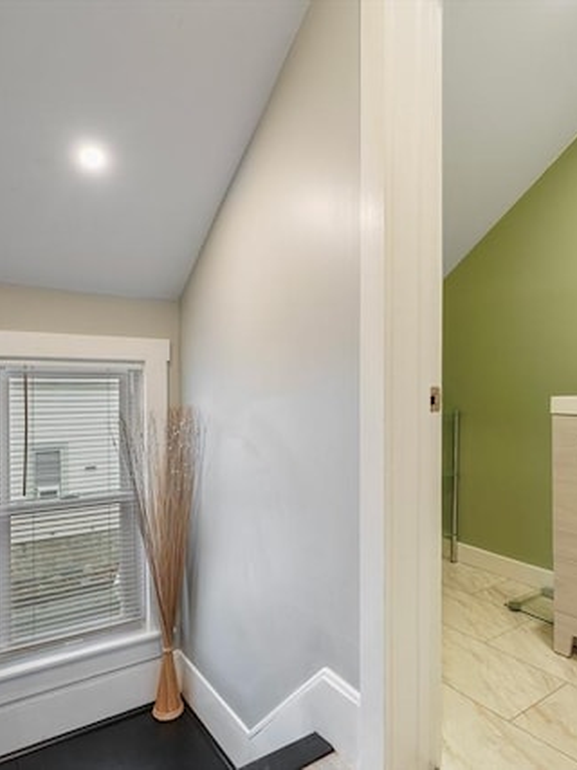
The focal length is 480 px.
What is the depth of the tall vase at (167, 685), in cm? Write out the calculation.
Edges: (173, 650), (162, 722)
True size ~ 32.5 cm
Size in pixels = sqrt((173 - 162)**2 + (722 - 650)**2) = 73 px
Depth = focal length * true size / size in pixels = 480 * 32.5 / 73 = 213.7 cm
